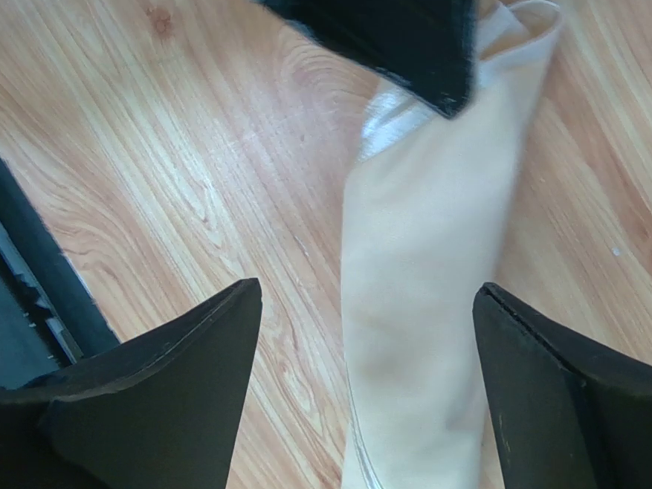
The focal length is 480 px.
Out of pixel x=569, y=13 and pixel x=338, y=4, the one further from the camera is pixel x=569, y=13.
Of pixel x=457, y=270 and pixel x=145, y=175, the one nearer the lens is pixel x=457, y=270.
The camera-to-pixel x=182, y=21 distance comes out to 24.2 cm.
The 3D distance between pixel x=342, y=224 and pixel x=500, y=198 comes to 7.2 cm.
